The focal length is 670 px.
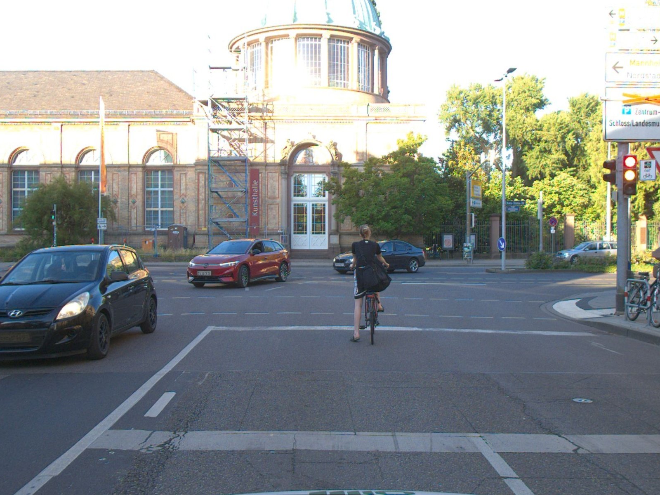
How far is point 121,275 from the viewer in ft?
31.9

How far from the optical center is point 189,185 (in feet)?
158

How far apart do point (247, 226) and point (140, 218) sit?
863cm

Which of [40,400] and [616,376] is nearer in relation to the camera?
[40,400]

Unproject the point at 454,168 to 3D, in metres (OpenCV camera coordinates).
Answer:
(9.63, -5.79, 51.54)

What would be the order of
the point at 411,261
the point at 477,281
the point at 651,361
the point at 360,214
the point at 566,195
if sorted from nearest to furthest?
the point at 651,361 → the point at 477,281 → the point at 411,261 → the point at 360,214 → the point at 566,195

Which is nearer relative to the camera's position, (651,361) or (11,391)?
(11,391)

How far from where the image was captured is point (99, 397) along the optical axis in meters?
6.71

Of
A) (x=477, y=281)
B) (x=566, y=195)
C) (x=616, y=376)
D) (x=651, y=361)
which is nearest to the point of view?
(x=616, y=376)

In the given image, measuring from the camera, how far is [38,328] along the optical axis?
8.46 metres

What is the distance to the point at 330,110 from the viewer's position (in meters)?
47.6

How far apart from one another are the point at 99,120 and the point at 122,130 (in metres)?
1.72

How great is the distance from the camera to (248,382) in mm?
7222

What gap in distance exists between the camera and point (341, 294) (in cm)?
1918

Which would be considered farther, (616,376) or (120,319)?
(120,319)

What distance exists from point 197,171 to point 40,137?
12019mm

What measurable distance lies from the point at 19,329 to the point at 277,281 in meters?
16.5

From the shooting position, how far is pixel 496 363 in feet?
28.1

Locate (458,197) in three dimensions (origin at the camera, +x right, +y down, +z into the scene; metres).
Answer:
(9.89, -3.64, 51.10)

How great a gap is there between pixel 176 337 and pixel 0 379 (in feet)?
11.0

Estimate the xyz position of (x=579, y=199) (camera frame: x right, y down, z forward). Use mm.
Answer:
(22772, -4217, 60931)

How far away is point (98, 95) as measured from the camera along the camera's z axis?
5161cm

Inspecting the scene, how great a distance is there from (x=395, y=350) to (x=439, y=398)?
2.85 metres
